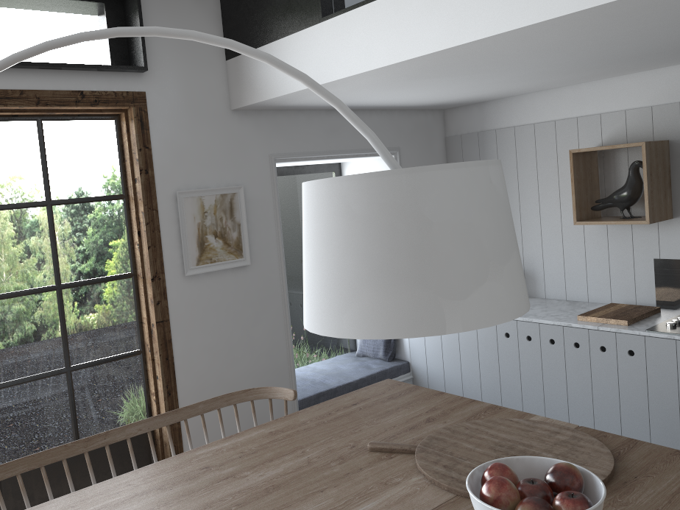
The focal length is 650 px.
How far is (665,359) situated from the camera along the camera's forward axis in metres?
3.44

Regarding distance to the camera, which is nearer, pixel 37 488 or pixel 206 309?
pixel 37 488

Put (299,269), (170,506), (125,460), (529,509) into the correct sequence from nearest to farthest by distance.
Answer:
1. (529,509)
2. (170,506)
3. (125,460)
4. (299,269)

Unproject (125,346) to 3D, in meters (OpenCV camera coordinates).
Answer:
(-1.17, 0.50, 3.52)

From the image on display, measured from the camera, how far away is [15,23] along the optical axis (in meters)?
3.07

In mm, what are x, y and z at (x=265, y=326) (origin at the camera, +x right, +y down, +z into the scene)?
(-454, 433, 3955)

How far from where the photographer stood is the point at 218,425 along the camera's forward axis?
3.76 metres

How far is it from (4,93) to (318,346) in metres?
2.89

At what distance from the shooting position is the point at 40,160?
3191 mm

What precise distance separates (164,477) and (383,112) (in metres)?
3.09

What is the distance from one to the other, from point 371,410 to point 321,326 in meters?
1.53

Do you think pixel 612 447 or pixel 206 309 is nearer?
pixel 612 447

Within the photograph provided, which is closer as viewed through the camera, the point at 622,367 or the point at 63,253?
the point at 63,253

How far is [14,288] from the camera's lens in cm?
313

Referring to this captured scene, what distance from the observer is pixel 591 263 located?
168 inches

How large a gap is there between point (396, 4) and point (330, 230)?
6.00 feet

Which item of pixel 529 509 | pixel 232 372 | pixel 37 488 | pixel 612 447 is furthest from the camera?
pixel 232 372

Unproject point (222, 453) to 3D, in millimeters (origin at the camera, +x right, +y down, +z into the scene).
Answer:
(-417, 707, 2326)

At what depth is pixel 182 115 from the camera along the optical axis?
11.6ft

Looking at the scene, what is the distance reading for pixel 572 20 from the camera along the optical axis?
227 cm

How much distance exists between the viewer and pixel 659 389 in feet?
11.4

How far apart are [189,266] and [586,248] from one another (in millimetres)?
2522

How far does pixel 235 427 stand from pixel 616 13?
288 centimetres
